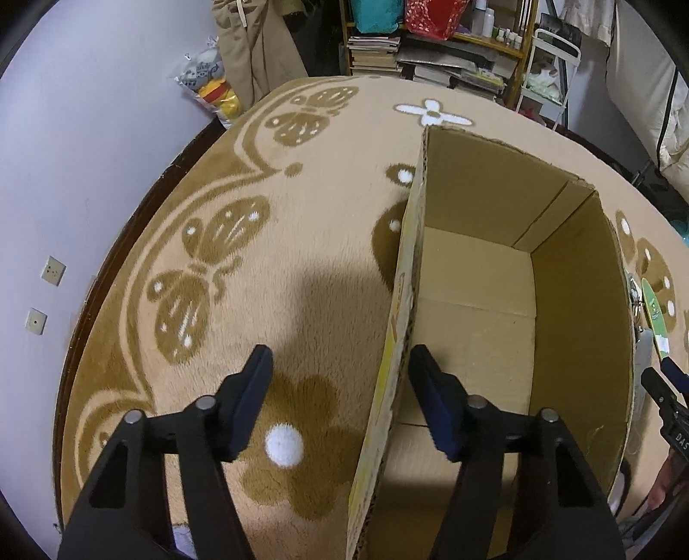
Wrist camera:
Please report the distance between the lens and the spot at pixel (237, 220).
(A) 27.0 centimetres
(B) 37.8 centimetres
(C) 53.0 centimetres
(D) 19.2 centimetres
(A) 27.0 centimetres

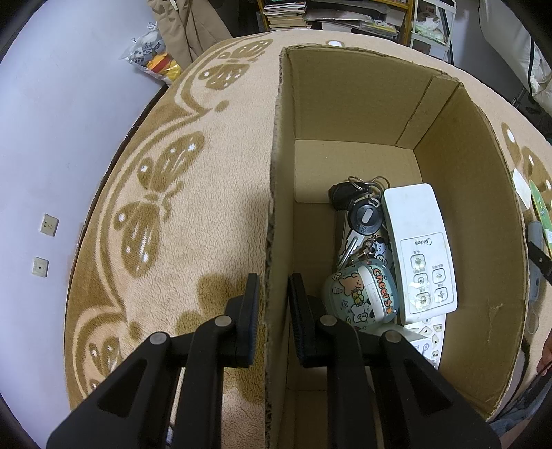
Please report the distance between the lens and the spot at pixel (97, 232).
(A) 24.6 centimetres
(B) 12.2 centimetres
(A) 24.6 centimetres

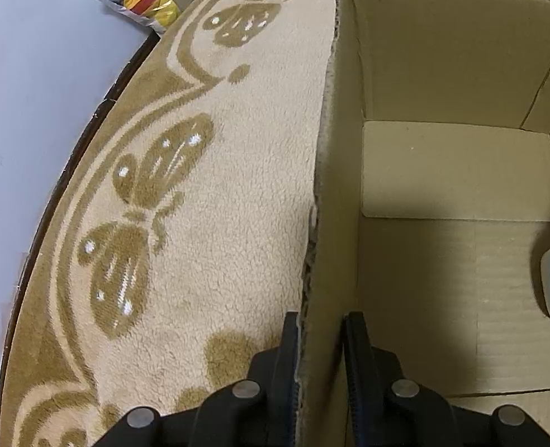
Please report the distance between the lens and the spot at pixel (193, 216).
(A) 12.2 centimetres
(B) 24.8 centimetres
(B) 24.8 centimetres

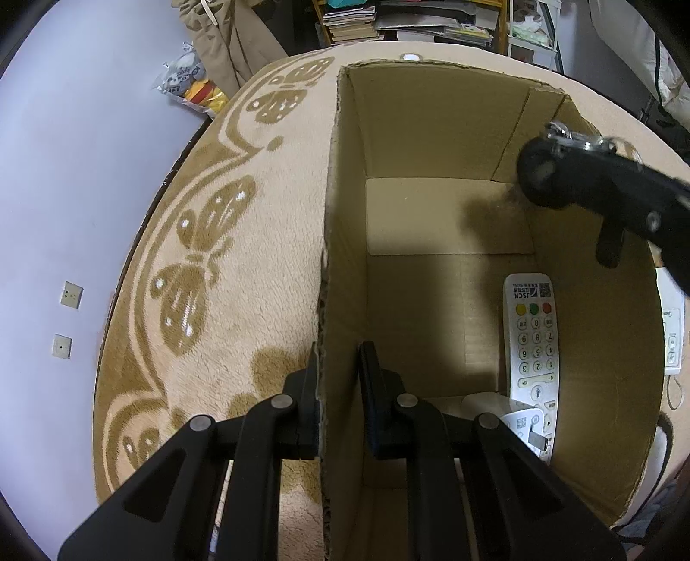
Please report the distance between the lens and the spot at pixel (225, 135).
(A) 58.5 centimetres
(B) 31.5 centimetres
(B) 31.5 centimetres

